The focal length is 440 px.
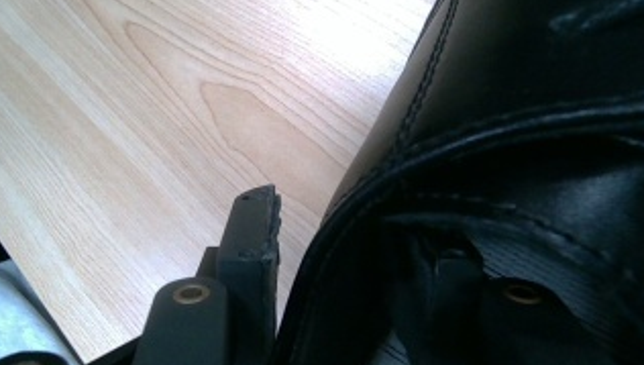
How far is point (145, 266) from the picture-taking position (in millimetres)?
183

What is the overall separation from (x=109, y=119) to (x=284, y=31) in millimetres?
93

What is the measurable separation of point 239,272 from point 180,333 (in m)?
0.016

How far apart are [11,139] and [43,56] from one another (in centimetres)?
4.8

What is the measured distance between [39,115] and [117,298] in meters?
0.109

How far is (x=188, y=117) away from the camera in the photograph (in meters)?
0.190

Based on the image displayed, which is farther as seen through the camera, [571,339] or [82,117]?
[82,117]

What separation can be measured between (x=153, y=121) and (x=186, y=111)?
1.8 centimetres

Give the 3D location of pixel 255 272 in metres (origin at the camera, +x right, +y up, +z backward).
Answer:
(-0.011, -0.015, -0.075)

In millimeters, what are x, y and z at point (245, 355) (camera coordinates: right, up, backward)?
(-14, -31, -78)

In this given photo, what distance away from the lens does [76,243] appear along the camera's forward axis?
0.198 m

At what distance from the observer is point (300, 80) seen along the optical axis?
0.578ft

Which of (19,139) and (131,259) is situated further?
(19,139)

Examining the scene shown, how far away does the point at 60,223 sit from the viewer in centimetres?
20.3

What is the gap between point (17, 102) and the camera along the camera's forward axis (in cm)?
22.8

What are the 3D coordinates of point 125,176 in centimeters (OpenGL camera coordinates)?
(-8.9, 0.3, -19.5)

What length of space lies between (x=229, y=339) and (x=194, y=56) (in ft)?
0.528

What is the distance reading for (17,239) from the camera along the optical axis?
0.691 feet

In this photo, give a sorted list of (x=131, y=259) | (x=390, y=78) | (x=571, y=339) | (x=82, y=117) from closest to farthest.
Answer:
(x=571, y=339), (x=390, y=78), (x=131, y=259), (x=82, y=117)

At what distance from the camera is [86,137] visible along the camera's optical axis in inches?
8.15

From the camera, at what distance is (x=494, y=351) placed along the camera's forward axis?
0.065 m

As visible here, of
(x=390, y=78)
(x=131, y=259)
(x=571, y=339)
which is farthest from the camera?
(x=131, y=259)

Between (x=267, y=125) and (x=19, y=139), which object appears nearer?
(x=267, y=125)
